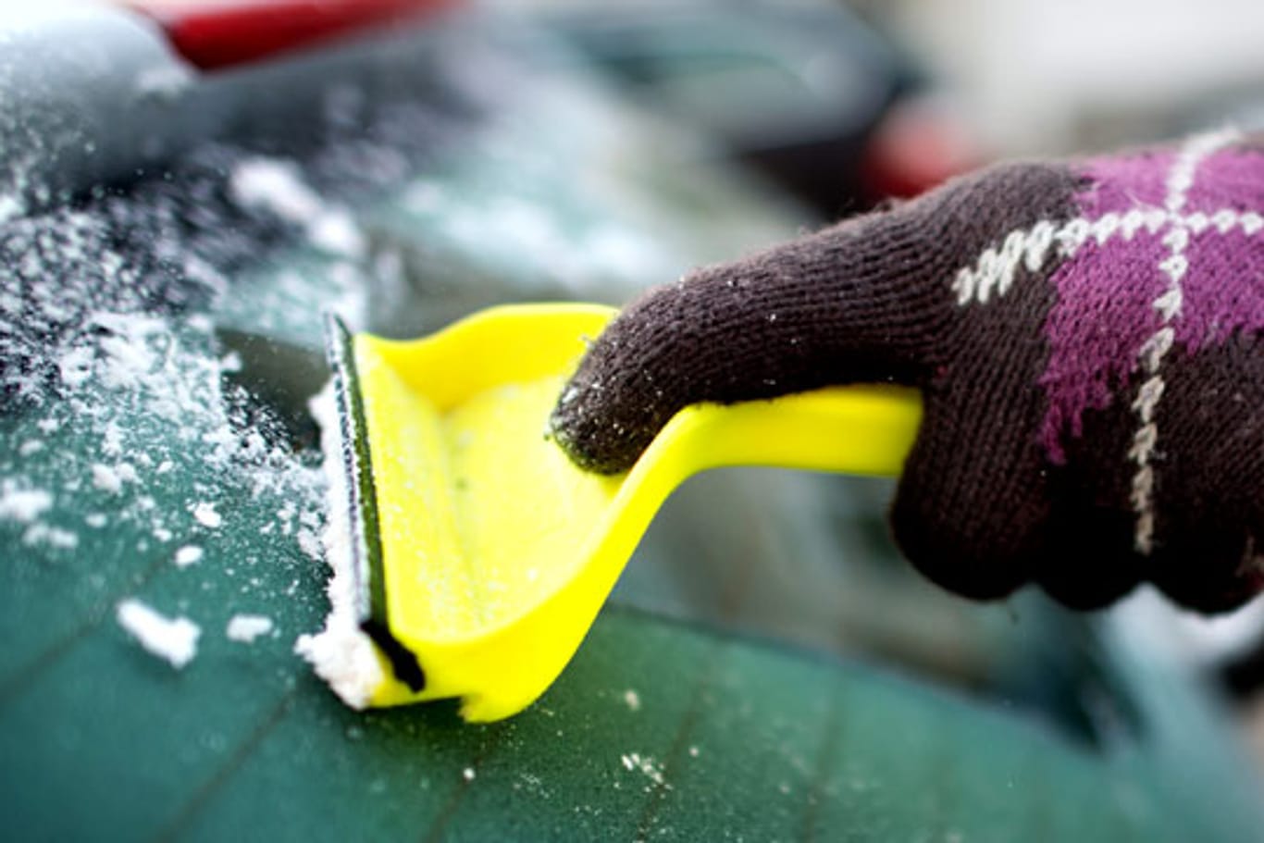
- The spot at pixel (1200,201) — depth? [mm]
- Somewhere near 437 mm.
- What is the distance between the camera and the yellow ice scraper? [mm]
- Approximately 443 mm.
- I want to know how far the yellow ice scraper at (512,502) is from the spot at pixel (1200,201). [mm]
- Somewhere around 189 mm.
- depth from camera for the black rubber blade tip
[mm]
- The camera is 402 mm from the black rubber blade tip.
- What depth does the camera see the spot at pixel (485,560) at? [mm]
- Estimated at 426 mm.
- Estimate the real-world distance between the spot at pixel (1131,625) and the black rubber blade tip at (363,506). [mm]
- Just about 360 mm.
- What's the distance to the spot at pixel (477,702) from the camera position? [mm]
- The camera is 400 mm from the spot at pixel (477,702).
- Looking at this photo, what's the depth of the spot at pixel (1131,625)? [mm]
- It's 655 mm away.
